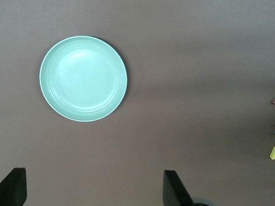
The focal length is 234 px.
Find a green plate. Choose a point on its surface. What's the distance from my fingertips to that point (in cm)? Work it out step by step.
Where the fingertips would meet: at (95, 181), depth: about 16.4 cm
Green plate: at (83, 79), depth: about 55.0 cm
Ahead = object depth - fingertip depth = 55.0 - 16.4 = 38.6 cm
Right of the fingertips: about -5.3 cm
Down from the fingertips: about -9.6 cm
Total distance = sqrt(ahead^2 + right^2 + down^2) = sqrt(38.6^2 + (-5.3)^2 + (-9.6)^2) = 40.1 cm
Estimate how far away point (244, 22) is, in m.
0.510
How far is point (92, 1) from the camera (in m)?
0.508
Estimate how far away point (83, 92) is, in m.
0.559
